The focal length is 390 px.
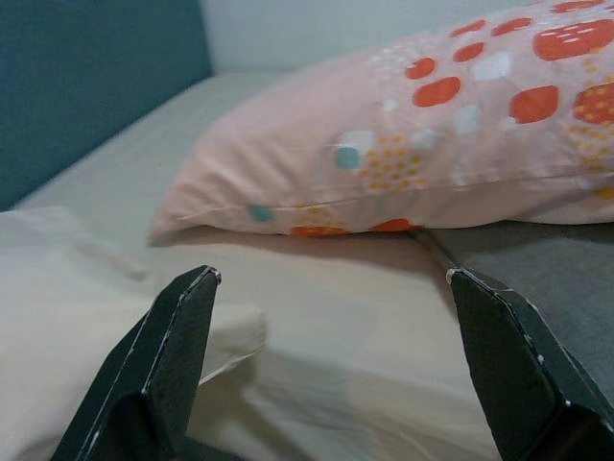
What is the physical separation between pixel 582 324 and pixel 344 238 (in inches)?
9.07

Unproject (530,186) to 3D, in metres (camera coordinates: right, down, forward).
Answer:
(0.163, -0.031, 0.287)

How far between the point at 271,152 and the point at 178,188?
0.131 metres

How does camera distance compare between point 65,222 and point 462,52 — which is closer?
point 462,52

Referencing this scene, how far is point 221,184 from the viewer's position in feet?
1.375

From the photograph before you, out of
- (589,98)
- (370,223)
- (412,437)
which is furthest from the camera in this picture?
(370,223)

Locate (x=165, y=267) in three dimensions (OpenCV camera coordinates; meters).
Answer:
(-0.156, 0.042, 0.424)

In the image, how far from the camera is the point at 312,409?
347mm

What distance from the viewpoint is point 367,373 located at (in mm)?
323

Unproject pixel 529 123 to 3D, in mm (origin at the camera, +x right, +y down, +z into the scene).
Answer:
(152, -73, 269)

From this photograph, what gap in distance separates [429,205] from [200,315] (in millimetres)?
283

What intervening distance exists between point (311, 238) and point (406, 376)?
0.589 feet

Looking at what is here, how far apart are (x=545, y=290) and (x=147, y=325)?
283 mm

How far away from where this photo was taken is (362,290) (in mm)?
368

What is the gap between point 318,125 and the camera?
13.89 inches

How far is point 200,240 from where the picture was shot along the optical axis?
460 mm

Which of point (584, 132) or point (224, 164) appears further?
point (224, 164)

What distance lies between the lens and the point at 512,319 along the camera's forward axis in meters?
0.079

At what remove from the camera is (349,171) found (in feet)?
1.139

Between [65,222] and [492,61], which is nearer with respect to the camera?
[492,61]

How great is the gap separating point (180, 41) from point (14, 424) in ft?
2.888

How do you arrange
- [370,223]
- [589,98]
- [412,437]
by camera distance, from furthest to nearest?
[370,223]
[412,437]
[589,98]

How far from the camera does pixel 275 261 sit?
413mm
